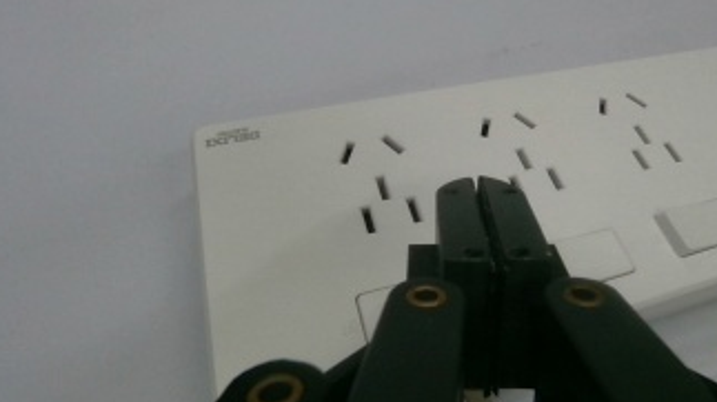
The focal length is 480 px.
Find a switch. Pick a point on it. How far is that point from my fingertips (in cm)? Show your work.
Where the fingertips would meet: at (470, 218), depth ≈ 11.2 cm
Switch: at (704, 225), depth ≈ 13.8 cm
Ahead = object depth − fingertip depth = 13.8 − 11.2 = 2.6 cm
Right of the fingertips ≈ 7.0 cm
Down from the fingertips ≈ 0.4 cm
Straight-line distance = √(ahead² + right² + down²) = √(2.6² + 7.0² + 0.4²) = 7.5 cm
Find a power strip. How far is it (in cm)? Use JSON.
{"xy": [695, 183], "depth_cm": 14.8}
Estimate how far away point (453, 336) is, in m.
0.06
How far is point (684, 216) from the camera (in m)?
0.14
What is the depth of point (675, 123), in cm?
16.2
